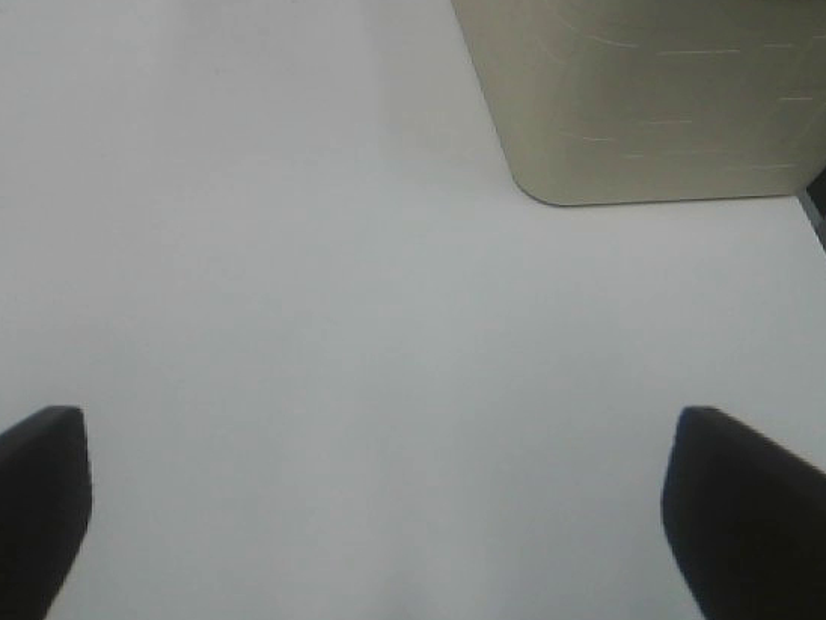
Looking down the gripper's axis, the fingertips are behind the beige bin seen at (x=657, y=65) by 0.308 metres.
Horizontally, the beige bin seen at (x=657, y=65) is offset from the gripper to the right.
